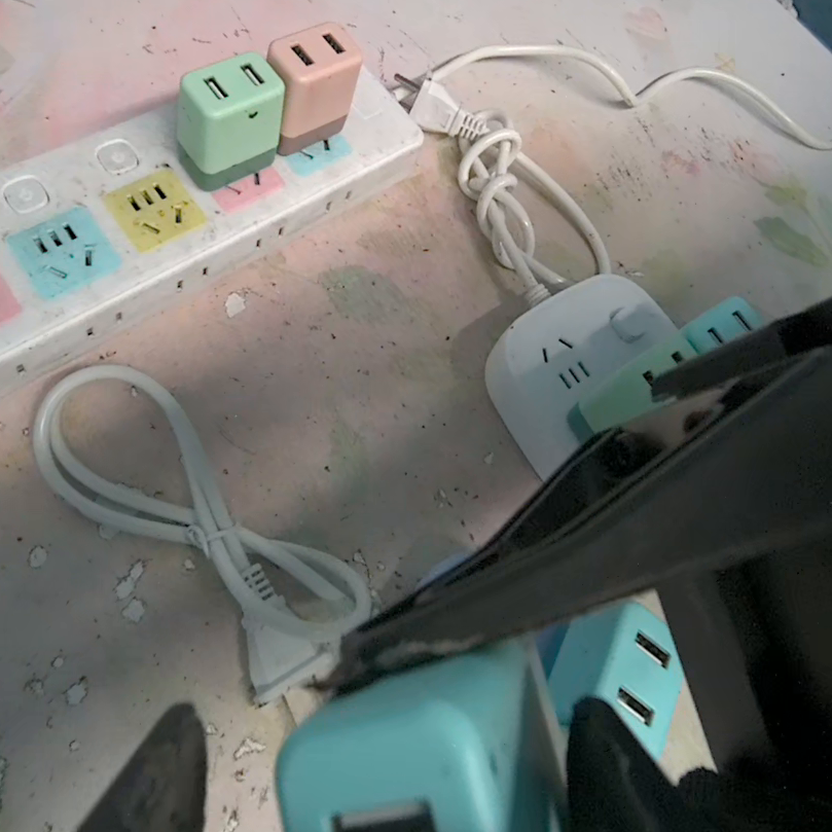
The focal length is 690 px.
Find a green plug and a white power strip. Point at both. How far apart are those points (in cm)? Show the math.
Green plug: pixel (230, 112), depth ≈ 28.6 cm
White power strip: pixel (60, 266), depth ≈ 28.2 cm
Gap across the image ≈ 9.1 cm
Depth gap = 28.6 - 28.2 = 0.4 cm
Distance = sqrt(gap across the image^2 + depth gap^2) = sqrt(9.1^2 + 0.4^2) = 9.1 cm
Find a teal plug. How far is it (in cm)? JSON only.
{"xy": [422, 771], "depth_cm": 7.2}
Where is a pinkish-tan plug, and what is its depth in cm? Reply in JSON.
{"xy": [316, 80], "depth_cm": 30.5}
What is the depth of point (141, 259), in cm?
29.3
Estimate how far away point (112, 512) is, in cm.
27.1
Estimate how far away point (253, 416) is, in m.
0.304
